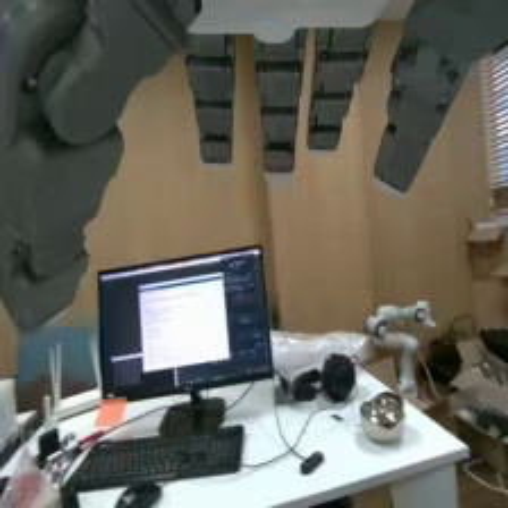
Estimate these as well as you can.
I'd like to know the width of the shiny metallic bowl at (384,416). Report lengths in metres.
~0.099 metres
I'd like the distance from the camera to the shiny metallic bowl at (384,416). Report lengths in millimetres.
~782 millimetres
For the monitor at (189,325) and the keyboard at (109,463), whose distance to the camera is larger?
the monitor
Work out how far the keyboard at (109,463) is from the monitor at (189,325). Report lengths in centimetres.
~35.4 centimetres
